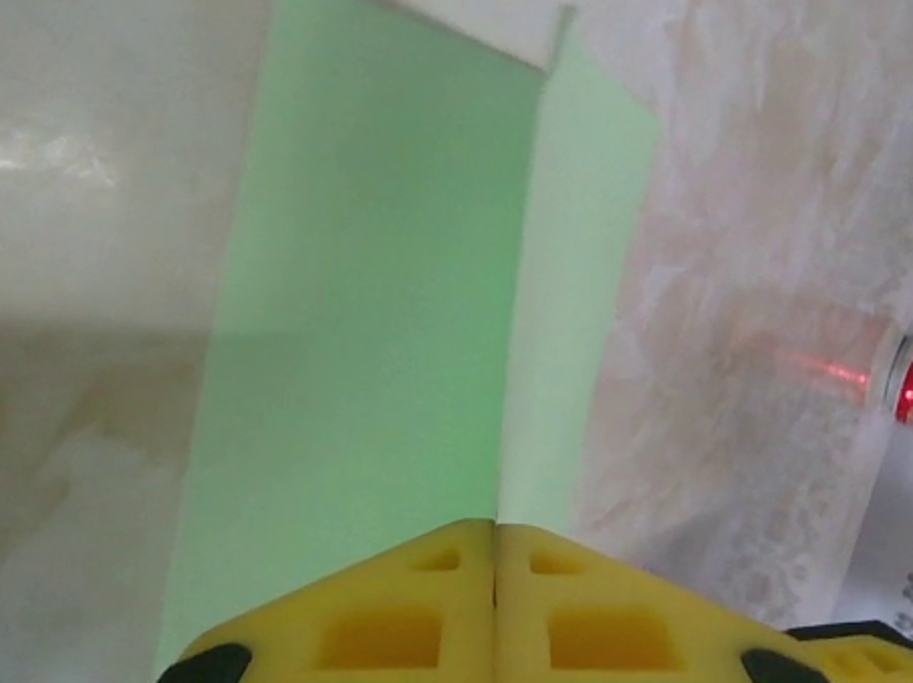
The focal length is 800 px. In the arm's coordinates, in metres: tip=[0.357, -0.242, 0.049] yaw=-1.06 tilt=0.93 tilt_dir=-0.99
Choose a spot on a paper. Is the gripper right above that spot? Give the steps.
Paper: pixel (365, 363)
Where the gripper would land: (304, 460)
Offset right in the picture ~ 0.012 m
Offset up in the picture ~ 0.011 m
Picture right, in the arm's axes = (cos(yaw), sin(yaw)) = (cos(-1.06), sin(-1.06)) = (0.489, -0.872)
Picture up, in the arm's axes = (-sin(yaw), cos(yaw)) = (0.872, 0.489)
Move = offset right * picture right + offset up * picture up = 0.012 * (0.489, -0.872) + 0.011 * (0.872, 0.489) = (0.015, -0.005) m
Goal = tip + move = (0.357, -0.242) + (0.015, -0.005) = (0.372, -0.247) m
Length of the move = sqrt(0.015**2 + (-0.005)**2) = 0.016 m
Lined up (within 0.02 m)? 0.016 < 0.02, so yes
